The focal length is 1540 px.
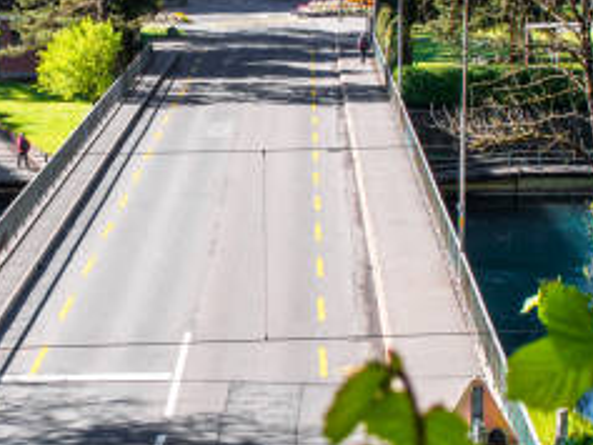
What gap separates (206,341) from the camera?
30535mm

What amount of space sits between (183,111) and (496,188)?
38.3 feet

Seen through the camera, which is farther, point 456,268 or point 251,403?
point 456,268

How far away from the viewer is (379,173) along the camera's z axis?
44298mm

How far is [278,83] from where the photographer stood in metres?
61.5

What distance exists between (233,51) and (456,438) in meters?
70.0

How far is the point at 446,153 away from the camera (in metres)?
58.7

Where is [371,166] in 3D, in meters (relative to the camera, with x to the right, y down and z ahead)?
(2.19, -1.66, 45.35)

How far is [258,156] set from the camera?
47751 mm

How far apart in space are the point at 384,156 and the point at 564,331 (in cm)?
4457

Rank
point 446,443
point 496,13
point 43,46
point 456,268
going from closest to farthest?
point 446,443 < point 456,268 < point 496,13 < point 43,46

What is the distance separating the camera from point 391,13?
233 feet

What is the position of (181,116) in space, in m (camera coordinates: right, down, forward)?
(-4.09, -3.78, 54.43)

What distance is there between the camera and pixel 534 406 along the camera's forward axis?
2246 mm

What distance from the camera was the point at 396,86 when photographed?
51940 mm

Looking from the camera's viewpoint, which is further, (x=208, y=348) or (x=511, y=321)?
(x=511, y=321)

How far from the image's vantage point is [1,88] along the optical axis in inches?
2514

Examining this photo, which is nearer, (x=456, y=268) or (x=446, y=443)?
(x=446, y=443)

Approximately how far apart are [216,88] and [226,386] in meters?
33.4

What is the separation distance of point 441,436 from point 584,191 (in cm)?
5496

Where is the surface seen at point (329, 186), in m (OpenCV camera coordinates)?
(0.91, -1.03, 43.51)

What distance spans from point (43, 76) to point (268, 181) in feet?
67.8

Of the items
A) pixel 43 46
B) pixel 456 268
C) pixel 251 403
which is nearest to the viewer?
pixel 251 403
